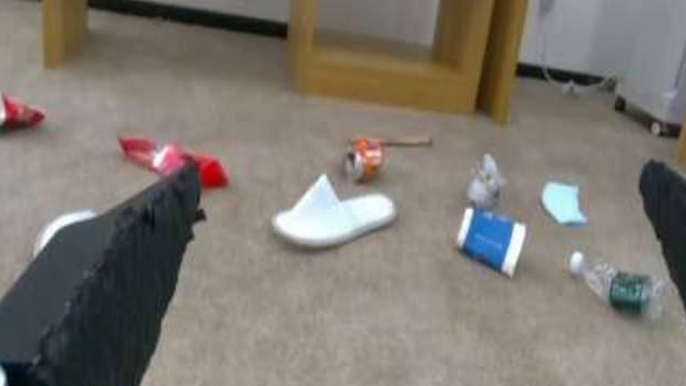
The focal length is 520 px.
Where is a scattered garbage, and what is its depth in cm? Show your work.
Position in the image: (489, 238)
Edges: (460, 230), (521, 251)
Size in pixels = sqrt((521 - 460)^2 + (251 - 230)^2) = 65 px
Real size ≈ 11.5 cm
Distance from the camera = focal length * real size / size in pixels = 520 * 11.5 / 65 = 92.0 cm
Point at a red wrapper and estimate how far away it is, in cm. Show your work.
Position in the image: (155, 159)
Edges: (120, 145), (226, 177)
Size in pixels = sqrt((226 - 120)^2 + (177 - 145)^2) = 111 px
Real size ≈ 22.5 cm
Distance from the camera = focal length * real size / size in pixels = 520 * 22.5 / 111 = 105.4 cm
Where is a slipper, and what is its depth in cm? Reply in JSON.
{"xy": [322, 222], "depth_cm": 92.8}
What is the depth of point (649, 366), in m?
0.835
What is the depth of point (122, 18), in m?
1.880
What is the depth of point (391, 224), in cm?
104.3
